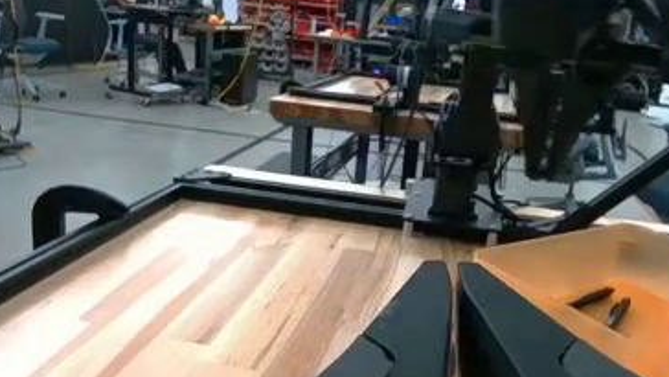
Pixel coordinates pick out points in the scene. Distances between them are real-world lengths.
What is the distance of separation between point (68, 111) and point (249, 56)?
4.848ft

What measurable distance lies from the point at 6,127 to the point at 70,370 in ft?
14.128

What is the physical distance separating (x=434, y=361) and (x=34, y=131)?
4812 millimetres

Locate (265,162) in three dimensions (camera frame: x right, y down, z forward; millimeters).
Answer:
(-406, -157, 3702)

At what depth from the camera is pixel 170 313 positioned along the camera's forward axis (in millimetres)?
509

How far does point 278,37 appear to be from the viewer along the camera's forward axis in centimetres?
498.5

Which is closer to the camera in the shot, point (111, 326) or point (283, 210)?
point (111, 326)

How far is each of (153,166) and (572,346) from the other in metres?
3.804

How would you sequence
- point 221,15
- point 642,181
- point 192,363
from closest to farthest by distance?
point 192,363
point 642,181
point 221,15

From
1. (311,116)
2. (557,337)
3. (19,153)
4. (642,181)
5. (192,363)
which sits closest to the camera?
(557,337)

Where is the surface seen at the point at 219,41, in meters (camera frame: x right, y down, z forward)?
(-0.941, -1.230, 5.124)

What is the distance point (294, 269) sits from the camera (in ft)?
2.003

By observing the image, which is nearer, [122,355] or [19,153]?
[122,355]

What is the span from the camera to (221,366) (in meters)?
0.438

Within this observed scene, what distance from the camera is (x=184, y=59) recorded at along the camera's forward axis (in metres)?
5.366

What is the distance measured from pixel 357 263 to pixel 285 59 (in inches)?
174.66

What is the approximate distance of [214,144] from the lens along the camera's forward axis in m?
4.337

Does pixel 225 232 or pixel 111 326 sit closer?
pixel 111 326

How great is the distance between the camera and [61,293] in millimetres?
533

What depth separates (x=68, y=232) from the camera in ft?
2.145

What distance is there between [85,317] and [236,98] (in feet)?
16.101

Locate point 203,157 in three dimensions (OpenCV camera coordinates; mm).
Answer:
(-843, -205, 4025)

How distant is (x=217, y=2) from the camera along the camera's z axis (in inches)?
200.51
